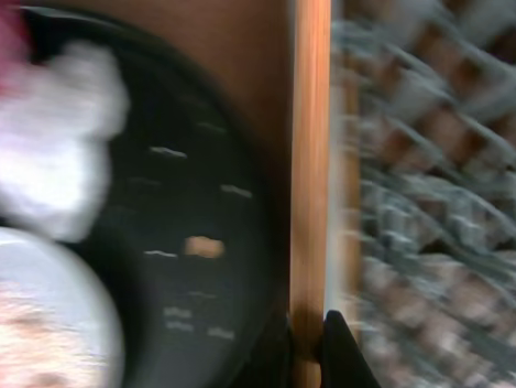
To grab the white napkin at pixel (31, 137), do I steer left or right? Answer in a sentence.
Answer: To line up with the white napkin at pixel (31, 137), the gripper must shift left.
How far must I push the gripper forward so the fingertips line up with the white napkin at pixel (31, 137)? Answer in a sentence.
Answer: For the fingertips to be even with the white napkin at pixel (31, 137), the arm must advance 185 mm.
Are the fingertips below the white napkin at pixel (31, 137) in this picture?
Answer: Yes.
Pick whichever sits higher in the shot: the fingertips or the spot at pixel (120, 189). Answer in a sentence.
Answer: In the shot, the spot at pixel (120, 189) appears higher than the fingertips.
